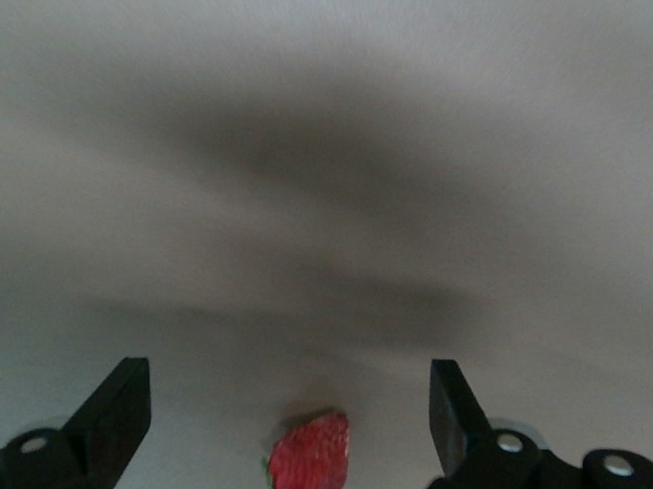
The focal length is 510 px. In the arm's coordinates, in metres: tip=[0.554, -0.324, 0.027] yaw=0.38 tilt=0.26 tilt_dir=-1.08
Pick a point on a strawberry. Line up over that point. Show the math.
Strawberry: at (308, 461)
Spot straight below the gripper: (292, 316)
Gap right in the picture: about 0.005 m
Gap up in the picture: about -0.050 m
Picture right, in the arm's axes = (cos(yaw), sin(yaw)) = (cos(0.38), sin(0.38)) = (0.929, 0.371)
Picture up, in the arm's axes = (-sin(yaw), cos(yaw)) = (-0.371, 0.929)
Move = gap right * picture right + gap up * picture up = 0.005 * (0.929, 0.371) + (-0.050) * (-0.371, 0.929) = (0.023, -0.045) m
Target = tip + move = (0.554, -0.324) + (0.023, -0.045) = (0.577, -0.369) m
Distance to move = sqrt(0.023^2 + (-0.045)^2) = 0.051 m
Lined up already (within 0.02 m)? 0.051 >= 0.02, so no
